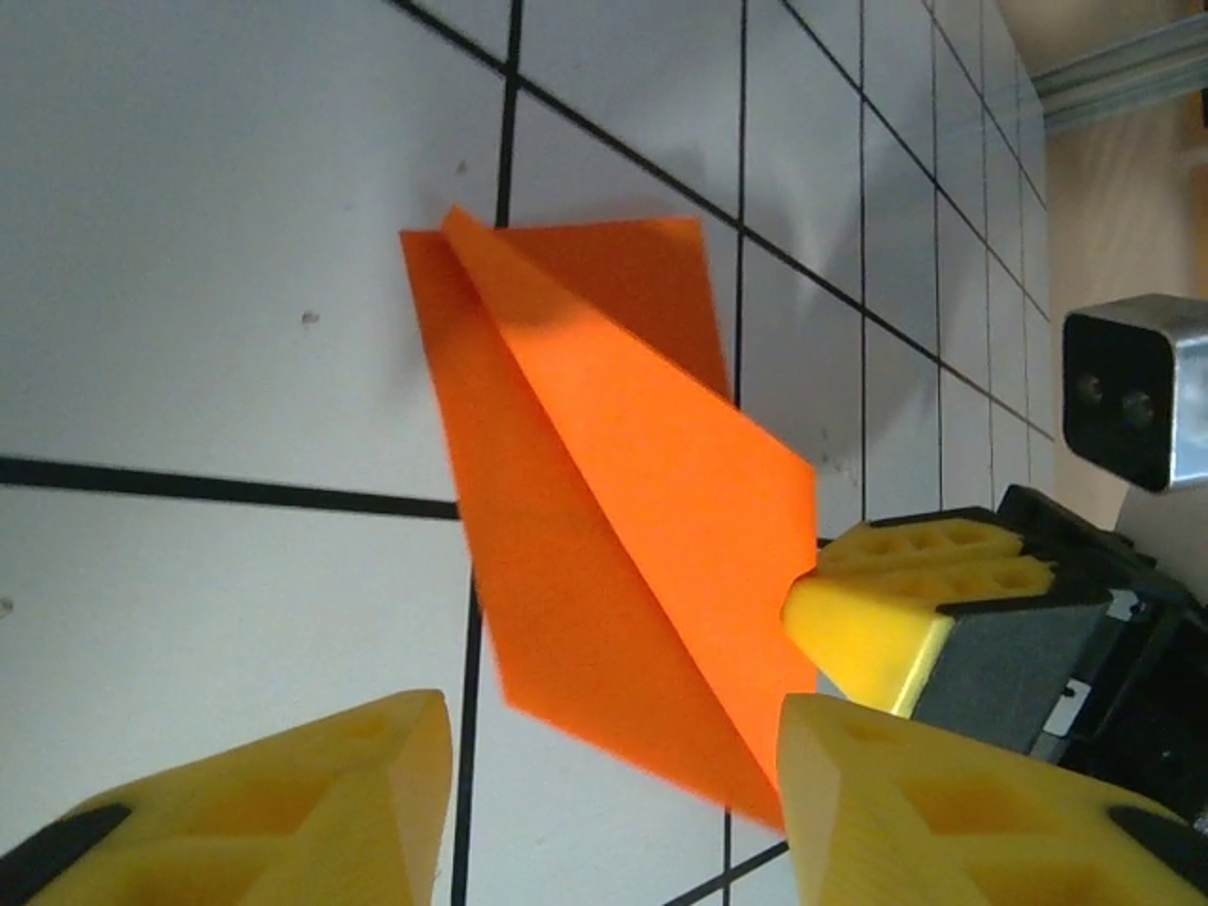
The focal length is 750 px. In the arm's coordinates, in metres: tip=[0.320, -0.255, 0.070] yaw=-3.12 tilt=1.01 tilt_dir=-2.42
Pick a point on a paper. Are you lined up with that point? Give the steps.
Paper: at (638, 520)
Spot straight below the gripper: (349, 675)
Error right in the picture ≈ 0.070 m
Error up in the picture ≈ 0.029 m
Picture right, in the arm's axes = (cos(yaw), sin(yaw)) = (cos(-3.12), sin(-3.12)) = (-1.000, -0.022)
Picture up, in the arm's axes = (-sin(yaw), cos(yaw)) = (0.022, -1.000)
Move = error right × picture right + error up × picture up = 0.070 × (-1.000, -0.022) + 0.029 × (0.022, -1.000) = (-0.069, -0.031) m
New position = tip + move = (0.320, -0.255) + (-0.069, -0.031) = (0.251, -0.286) m
Length of the move = √((-0.069)² + (-0.031)²) = 0.076 m
Lined up (within 0.02 m)? 0.076 ≥ 0.02, so no
